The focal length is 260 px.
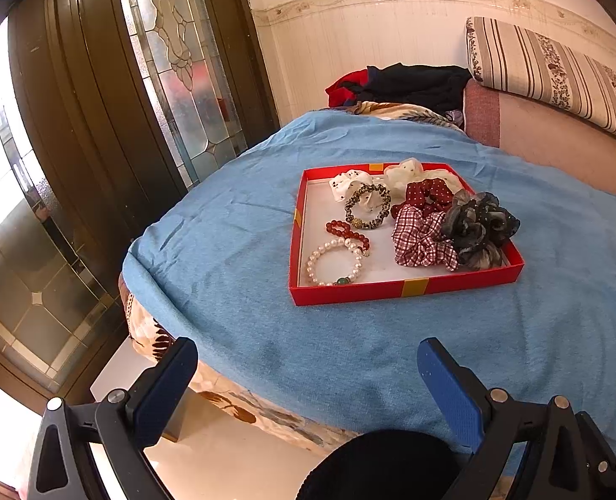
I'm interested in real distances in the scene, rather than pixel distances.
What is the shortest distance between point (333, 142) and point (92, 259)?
2.656ft

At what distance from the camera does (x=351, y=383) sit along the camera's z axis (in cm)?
20.2

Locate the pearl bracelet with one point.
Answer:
(333, 262)

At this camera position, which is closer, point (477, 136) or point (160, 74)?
point (477, 136)

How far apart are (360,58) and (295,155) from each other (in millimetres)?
668

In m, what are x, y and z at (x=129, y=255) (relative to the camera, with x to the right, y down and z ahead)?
(-0.340, 0.006, 0.412)

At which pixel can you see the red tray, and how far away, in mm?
[399, 289], 242 mm

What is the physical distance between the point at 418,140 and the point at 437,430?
1.987 ft

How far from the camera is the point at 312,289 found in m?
0.25

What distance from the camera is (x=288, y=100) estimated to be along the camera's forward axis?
117.9 cm

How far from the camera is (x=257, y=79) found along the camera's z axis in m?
1.00

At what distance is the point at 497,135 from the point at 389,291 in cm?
64.6

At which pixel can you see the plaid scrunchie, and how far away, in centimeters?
(422, 239), 26.4 centimeters

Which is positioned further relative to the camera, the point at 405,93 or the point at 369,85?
the point at 369,85

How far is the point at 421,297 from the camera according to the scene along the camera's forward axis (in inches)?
9.69

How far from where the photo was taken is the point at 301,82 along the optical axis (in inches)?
42.04

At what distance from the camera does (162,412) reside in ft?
0.22

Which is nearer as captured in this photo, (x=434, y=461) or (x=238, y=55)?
(x=434, y=461)

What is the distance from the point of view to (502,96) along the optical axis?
480mm

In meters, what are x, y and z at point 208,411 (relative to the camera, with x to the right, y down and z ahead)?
(-0.306, 0.488, 0.640)
